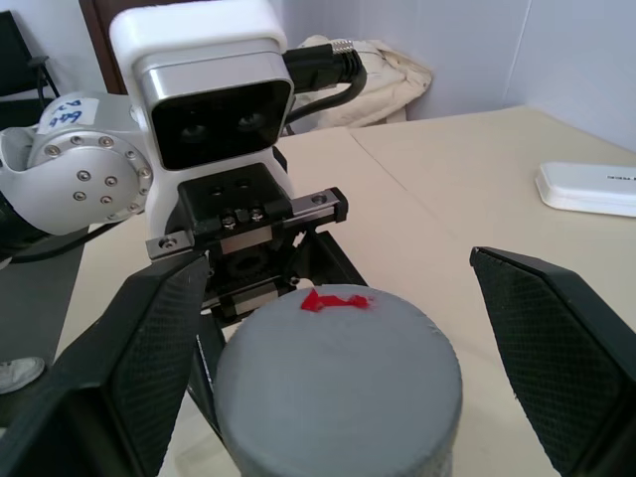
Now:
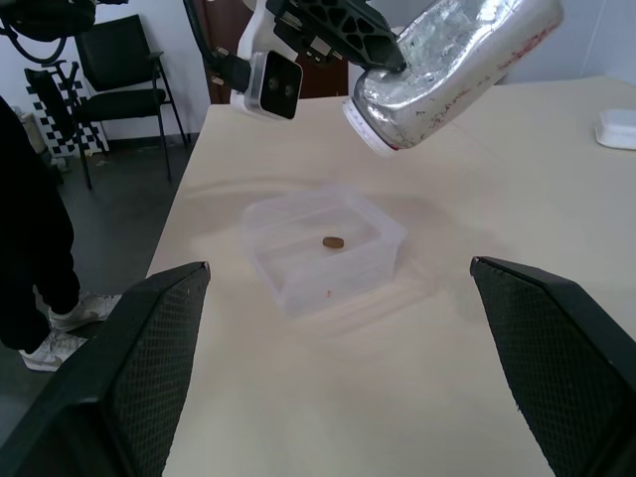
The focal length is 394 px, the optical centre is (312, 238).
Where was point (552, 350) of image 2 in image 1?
on the gripper
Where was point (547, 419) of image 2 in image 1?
on the gripper
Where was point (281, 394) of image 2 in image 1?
out of view
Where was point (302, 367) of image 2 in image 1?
out of view
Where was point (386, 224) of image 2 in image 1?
hidden
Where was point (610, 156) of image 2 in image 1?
[560, 221]
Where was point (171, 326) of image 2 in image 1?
on the gripper
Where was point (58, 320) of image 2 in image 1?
out of view
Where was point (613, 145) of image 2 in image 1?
[559, 206]
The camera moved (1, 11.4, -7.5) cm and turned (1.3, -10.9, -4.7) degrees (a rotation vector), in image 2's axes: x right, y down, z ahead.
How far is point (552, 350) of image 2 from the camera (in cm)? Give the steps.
Same point in image 1: it moves with the camera, so can't triangulate
Depth ≈ 7.0 cm
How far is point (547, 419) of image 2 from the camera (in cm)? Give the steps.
Same point in image 1: it moves with the camera, so can't triangulate
Depth ≈ 7.1 cm
